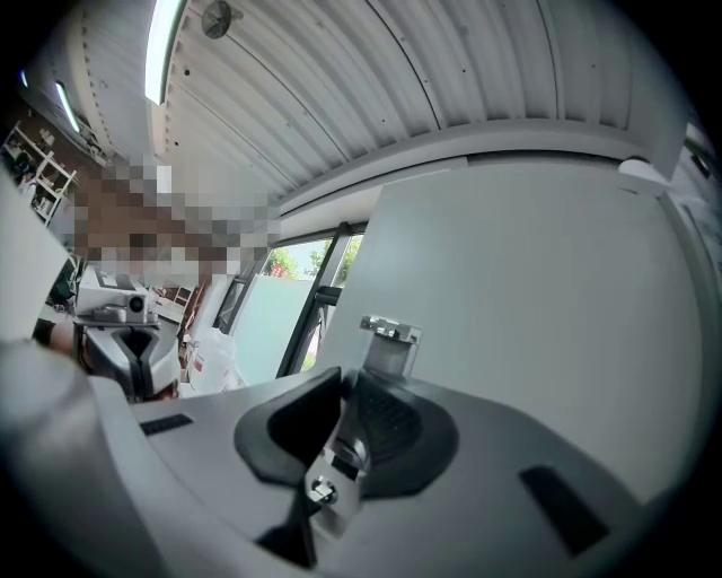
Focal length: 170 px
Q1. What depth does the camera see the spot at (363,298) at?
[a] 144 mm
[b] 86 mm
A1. a

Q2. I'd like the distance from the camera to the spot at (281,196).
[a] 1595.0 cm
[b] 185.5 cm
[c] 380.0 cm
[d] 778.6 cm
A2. b

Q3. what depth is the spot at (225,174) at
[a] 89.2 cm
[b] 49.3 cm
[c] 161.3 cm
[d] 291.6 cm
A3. c

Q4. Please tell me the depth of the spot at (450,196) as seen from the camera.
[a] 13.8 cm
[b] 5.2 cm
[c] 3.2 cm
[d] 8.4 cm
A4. a

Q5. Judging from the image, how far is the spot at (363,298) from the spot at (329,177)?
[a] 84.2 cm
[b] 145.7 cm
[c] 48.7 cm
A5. b

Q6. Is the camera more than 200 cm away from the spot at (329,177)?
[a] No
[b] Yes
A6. a

